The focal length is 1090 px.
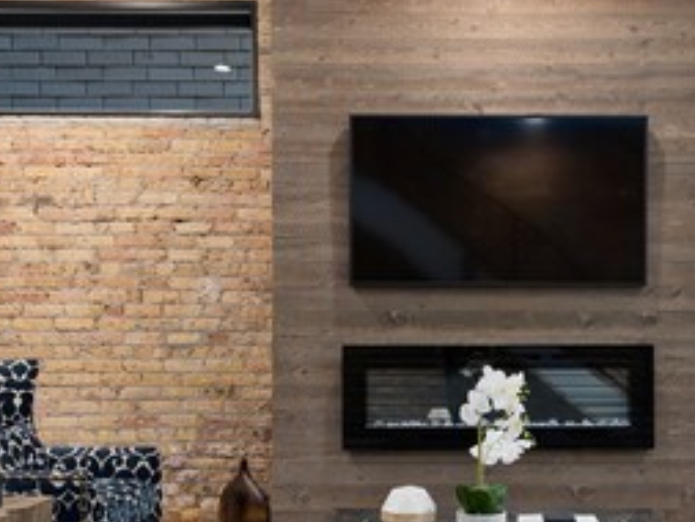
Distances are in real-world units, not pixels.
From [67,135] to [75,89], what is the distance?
1.06 ft

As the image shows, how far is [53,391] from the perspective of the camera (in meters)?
5.75

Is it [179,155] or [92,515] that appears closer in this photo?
[92,515]

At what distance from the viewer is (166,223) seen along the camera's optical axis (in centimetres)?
572

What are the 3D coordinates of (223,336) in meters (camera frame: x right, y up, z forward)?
(-0.62, -0.39, 5.68)

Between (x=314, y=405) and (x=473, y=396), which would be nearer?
(x=473, y=396)

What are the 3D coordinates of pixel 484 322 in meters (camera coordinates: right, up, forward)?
(0.63, -0.28, 4.97)

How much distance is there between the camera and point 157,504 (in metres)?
4.65

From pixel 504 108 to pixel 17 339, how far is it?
2729mm

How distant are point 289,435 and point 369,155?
1.33m

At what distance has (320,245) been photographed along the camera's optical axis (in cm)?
507

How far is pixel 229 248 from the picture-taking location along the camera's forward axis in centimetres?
568

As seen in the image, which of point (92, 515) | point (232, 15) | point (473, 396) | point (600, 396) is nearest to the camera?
point (473, 396)

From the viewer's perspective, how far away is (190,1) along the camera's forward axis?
5.78 meters

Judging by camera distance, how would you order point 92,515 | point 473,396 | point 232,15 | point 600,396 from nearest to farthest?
point 473,396, point 92,515, point 600,396, point 232,15

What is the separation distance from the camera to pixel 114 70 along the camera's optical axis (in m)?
5.97

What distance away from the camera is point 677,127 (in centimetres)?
492

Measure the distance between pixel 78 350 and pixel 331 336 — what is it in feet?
4.81

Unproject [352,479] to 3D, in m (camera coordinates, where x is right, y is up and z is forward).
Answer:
(0.03, -1.01, 5.01)

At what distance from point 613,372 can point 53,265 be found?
2.88 metres

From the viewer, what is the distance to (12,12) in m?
6.00

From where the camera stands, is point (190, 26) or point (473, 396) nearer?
point (473, 396)

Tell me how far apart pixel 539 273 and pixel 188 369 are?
191 centimetres
